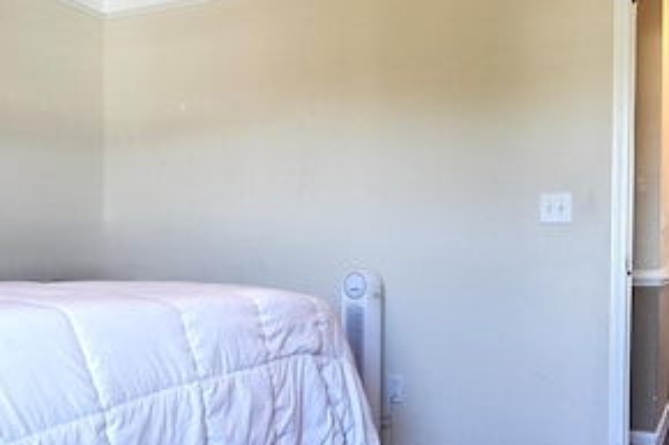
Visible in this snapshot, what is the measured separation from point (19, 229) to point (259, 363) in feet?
7.47

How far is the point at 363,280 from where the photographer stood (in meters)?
3.38

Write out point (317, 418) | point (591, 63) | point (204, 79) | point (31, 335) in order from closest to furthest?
point (31, 335) → point (317, 418) → point (591, 63) → point (204, 79)

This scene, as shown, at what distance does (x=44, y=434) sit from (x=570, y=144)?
2.62m

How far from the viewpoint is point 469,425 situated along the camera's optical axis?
3.41 m

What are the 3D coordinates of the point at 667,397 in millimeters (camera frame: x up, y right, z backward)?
(-1012, 1882, -4825)

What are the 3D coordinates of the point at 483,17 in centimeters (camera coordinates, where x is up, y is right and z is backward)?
(83, 59, -348)

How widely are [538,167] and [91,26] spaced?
230cm

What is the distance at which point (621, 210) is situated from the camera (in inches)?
127

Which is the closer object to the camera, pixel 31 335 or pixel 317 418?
pixel 31 335

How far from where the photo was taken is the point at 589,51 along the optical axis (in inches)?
131

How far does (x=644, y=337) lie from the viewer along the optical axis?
13.9 feet

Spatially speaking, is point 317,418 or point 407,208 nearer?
point 317,418

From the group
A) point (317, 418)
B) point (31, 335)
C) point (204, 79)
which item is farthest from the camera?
point (204, 79)

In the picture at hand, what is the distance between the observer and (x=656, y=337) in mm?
4249

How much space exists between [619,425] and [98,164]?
106 inches

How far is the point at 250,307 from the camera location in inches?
71.5

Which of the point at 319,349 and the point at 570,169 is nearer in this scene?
the point at 319,349

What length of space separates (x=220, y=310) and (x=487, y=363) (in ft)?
6.38

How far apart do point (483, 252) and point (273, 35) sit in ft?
4.56

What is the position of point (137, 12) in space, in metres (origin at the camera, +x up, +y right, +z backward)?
(1.06, -1.01, -4.12)

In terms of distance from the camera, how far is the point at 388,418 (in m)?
3.51

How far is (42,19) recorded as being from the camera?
12.4 feet
